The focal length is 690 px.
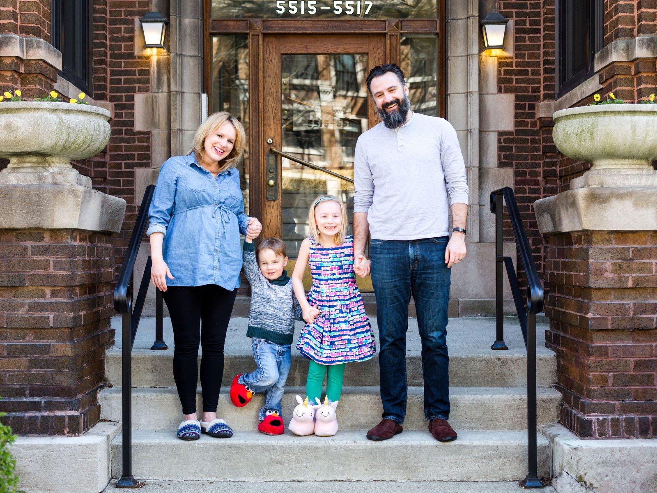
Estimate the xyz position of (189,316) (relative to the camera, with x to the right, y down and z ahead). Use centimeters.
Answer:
(-70, 35, 351)

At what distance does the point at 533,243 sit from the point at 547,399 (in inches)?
96.6

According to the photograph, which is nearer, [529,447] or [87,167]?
[529,447]

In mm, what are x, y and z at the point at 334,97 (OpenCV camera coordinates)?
(51, -1370, 6402)

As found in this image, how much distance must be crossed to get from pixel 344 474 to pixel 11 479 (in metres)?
1.55

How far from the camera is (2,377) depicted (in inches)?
139

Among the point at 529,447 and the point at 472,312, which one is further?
the point at 472,312

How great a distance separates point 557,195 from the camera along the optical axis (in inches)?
148

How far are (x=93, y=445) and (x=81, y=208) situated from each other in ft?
3.89

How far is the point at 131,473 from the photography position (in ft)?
11.4

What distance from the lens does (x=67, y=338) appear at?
3547mm

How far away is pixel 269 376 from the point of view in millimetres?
3651

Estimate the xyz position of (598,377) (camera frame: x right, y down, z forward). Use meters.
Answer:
(1.37, 0.66, 3.51)

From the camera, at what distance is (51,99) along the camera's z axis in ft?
12.1

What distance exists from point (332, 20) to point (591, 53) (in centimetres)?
236

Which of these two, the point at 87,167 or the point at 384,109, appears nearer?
the point at 384,109

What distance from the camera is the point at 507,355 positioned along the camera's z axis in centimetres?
413

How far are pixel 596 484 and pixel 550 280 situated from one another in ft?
4.01

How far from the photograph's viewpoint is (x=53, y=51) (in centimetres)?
415

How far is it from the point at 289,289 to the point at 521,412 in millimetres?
1462

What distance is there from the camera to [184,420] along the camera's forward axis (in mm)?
3696
